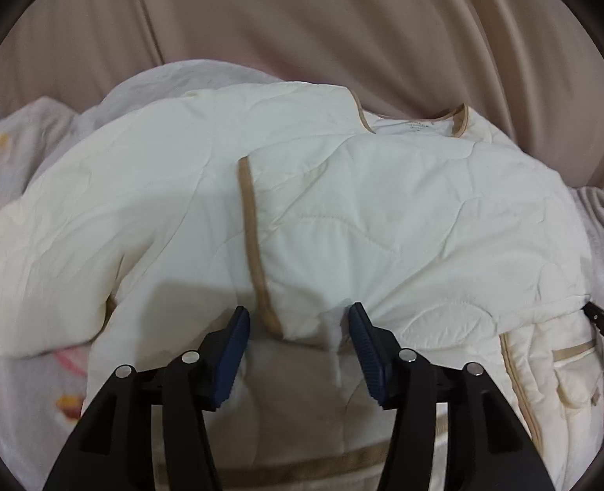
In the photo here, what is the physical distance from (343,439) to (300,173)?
149 mm

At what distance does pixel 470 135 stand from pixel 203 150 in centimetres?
29.6

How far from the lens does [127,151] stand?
0.464ft

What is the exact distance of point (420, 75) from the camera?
0.732 feet

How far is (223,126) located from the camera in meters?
0.167

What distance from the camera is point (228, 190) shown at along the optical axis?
0.147 m

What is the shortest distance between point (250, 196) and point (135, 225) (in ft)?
0.250

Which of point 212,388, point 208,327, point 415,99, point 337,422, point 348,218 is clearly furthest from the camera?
point 415,99

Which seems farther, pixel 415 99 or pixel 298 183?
pixel 415 99

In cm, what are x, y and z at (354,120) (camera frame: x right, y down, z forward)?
(5.3, -12.6, 21.7)

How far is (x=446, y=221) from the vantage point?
142 millimetres

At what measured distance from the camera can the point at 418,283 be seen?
0.123 m

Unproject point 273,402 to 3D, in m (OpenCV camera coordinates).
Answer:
(-0.013, 0.073, 0.094)

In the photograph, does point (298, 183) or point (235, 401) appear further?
point (298, 183)

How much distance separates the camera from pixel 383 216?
0.443 feet

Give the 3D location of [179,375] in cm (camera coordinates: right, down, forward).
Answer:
(-4.0, 4.3, 6.3)

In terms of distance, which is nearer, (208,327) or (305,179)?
(208,327)

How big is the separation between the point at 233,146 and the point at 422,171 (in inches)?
5.57

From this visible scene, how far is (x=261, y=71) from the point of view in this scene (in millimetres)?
213

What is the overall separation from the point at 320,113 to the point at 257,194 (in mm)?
128

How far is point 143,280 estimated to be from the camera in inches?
4.33

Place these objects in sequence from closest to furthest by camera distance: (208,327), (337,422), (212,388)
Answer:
(212,388)
(337,422)
(208,327)

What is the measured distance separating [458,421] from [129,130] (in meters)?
0.266
